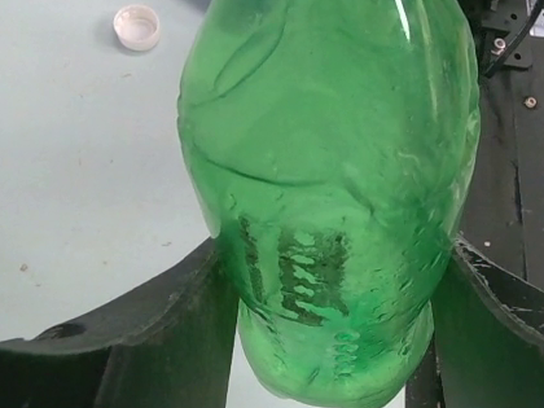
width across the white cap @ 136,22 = 31 mm.
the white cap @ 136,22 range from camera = 367 mm.
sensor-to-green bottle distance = 87 mm.
